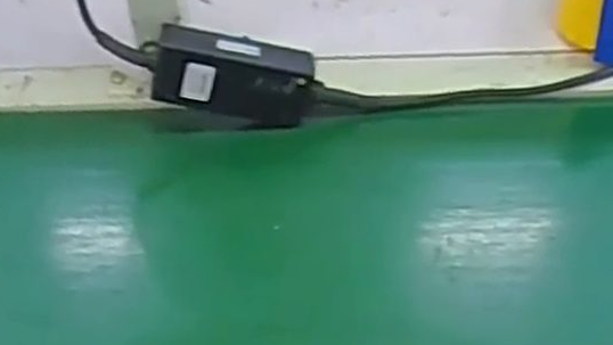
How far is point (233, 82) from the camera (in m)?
0.61
